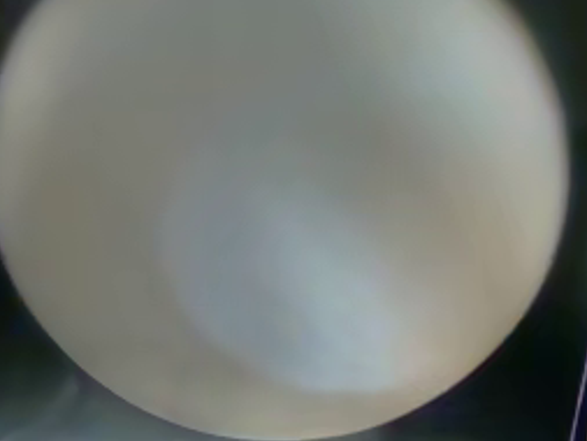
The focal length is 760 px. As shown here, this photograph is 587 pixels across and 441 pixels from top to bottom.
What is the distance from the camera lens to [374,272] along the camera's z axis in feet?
0.258

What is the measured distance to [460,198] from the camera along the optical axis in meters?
0.076

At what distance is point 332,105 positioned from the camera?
0.238 feet

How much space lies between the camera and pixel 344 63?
71 mm

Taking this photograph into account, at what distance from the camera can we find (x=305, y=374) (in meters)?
0.083

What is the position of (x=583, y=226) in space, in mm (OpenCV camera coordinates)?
(31, 1, 80)

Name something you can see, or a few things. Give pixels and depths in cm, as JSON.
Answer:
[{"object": "phone", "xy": [274, 163], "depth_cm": 7.4}]

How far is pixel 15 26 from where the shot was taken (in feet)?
0.235

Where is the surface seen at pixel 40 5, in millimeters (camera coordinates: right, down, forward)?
(-24, -20, 71)

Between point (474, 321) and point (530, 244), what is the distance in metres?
0.010

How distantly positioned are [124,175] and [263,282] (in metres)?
0.018

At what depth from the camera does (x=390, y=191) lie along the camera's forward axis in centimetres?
7.6

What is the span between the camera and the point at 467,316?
82 millimetres
